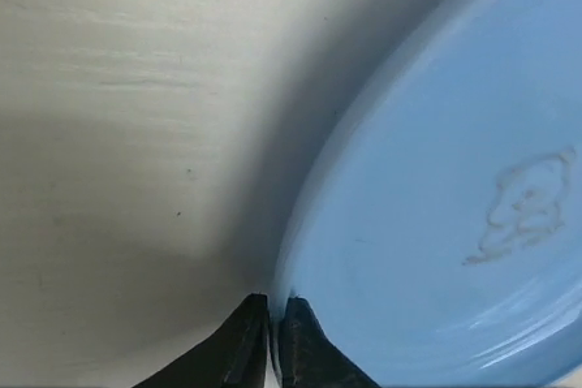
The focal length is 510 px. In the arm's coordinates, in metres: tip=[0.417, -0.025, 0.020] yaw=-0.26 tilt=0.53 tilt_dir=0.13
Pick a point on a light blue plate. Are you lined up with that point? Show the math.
Light blue plate: at (509, 199)
Going straight down, the gripper lands at: (269, 300)
Error right in the image ≈ 0.086 m
Error up in the image ≈ 0.012 m
Image right, in the arm's axes = (cos(yaw), sin(yaw)) = (cos(-0.26), sin(-0.26)) = (0.966, -0.257)
Image up, in the arm's axes = (-sin(yaw), cos(yaw)) = (0.257, 0.966)
Move = error right * image right + error up * image up = 0.086 * (0.966, -0.257) + 0.012 * (0.257, 0.966) = (0.086, -0.011) m
Goal = tip + move = (0.417, -0.025) + (0.086, -0.011) = (0.503, -0.036) m
Length of the move = sqrt(0.086^2 + (-0.011)^2) = 0.087 m
Lined up (within 0.02 m)? 0.087 >= 0.02, so no
